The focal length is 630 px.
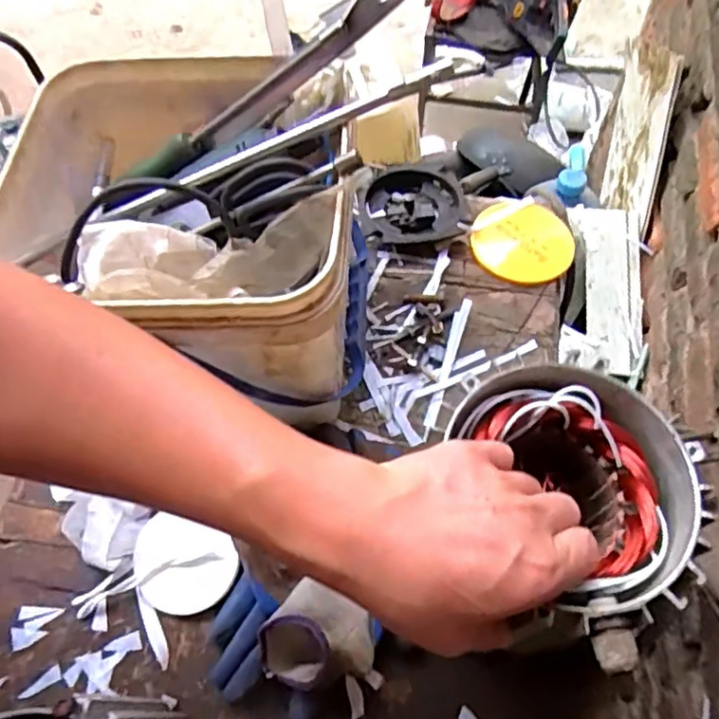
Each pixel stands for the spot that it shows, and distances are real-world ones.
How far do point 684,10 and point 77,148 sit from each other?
0.856m

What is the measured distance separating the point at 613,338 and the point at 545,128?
818 millimetres

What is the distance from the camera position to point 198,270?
0.383 m

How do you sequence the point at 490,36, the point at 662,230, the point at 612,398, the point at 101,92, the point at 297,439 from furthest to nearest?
the point at 490,36 → the point at 662,230 → the point at 101,92 → the point at 612,398 → the point at 297,439

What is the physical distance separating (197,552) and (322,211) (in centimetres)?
25.4

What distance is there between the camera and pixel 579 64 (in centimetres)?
176.7

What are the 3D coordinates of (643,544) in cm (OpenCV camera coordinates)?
(14.2, 9.2, 31.6)

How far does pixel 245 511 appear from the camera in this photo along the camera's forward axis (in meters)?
0.244

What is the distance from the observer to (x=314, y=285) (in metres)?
0.326

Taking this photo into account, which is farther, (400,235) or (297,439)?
(400,235)

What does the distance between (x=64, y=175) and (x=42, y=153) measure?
0.047 m

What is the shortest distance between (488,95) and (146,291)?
5.770 feet

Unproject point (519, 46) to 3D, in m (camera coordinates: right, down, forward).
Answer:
(0.360, -0.707, 1.427)

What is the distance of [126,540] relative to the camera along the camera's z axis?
45.8cm

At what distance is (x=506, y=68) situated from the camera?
1.764 m

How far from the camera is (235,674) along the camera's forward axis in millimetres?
401

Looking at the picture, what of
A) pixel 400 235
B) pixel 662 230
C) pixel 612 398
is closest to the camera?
pixel 612 398

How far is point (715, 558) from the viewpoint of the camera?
0.557 meters

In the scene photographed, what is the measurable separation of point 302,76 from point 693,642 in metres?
0.670

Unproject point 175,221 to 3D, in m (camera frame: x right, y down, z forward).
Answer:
(-0.115, -0.087, 0.398)

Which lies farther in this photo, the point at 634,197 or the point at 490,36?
the point at 490,36

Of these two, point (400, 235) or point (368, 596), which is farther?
point (400, 235)

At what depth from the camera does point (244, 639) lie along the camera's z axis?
41.7 cm
